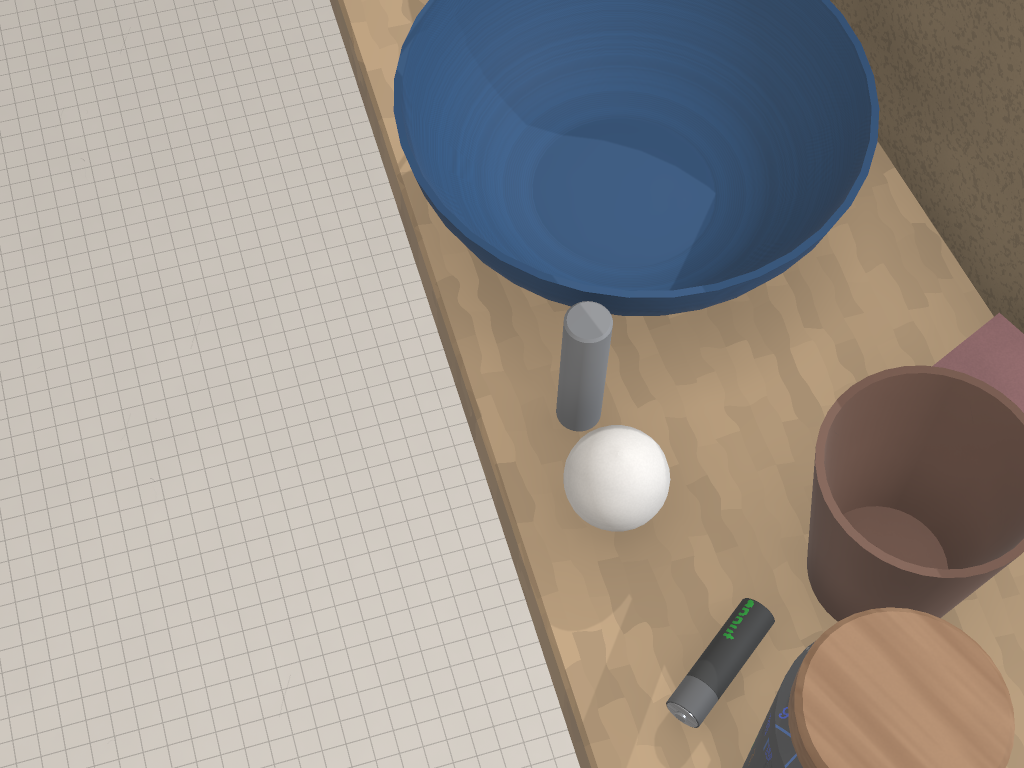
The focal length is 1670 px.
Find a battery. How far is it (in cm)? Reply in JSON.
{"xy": [720, 662], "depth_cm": 59.4}
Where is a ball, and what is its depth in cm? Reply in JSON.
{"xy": [616, 478], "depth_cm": 60.3}
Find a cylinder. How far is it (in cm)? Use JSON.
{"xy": [583, 365], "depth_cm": 60.9}
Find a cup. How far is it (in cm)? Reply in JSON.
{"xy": [915, 492], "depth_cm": 62.4}
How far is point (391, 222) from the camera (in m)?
1.561
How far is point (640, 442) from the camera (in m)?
0.611
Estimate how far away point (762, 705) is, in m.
0.601
